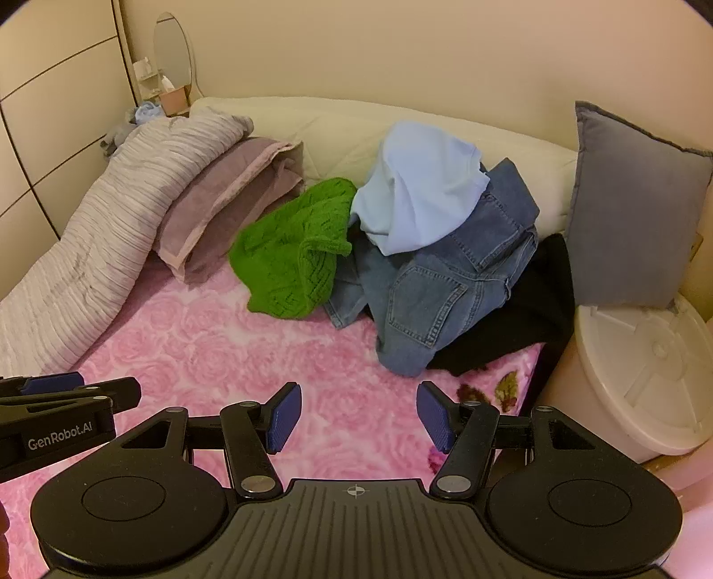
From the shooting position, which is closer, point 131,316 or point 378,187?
point 378,187

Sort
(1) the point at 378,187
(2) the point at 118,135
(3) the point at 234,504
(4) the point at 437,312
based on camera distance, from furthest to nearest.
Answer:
(2) the point at 118,135
(1) the point at 378,187
(4) the point at 437,312
(3) the point at 234,504

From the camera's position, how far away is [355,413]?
0.525m

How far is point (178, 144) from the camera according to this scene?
73.8cm

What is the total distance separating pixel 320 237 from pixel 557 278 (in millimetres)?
472

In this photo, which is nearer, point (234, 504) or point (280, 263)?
point (234, 504)

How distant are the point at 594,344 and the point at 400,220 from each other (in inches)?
17.86

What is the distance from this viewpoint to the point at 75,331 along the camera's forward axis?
62.0cm

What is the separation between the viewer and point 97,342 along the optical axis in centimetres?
68.6

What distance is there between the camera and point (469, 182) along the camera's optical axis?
0.499 metres

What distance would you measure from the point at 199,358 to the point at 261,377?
15.5 centimetres

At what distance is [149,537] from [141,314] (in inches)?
33.75

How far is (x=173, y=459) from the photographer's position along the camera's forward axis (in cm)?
6.0

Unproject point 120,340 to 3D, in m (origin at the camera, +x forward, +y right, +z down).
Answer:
(0.689, -0.564, 0.085)

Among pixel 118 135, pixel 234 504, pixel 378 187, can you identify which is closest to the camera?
pixel 234 504

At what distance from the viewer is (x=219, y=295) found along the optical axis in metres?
0.754

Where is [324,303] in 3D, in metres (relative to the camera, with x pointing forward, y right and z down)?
(0.668, -0.043, -0.007)

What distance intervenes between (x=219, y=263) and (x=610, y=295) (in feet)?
3.075

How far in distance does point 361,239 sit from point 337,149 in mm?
335

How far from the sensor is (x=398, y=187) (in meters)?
0.550

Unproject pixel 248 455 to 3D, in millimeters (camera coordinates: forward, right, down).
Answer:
(68, -22, 34)

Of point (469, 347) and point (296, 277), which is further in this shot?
point (296, 277)

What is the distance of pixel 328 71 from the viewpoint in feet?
2.947
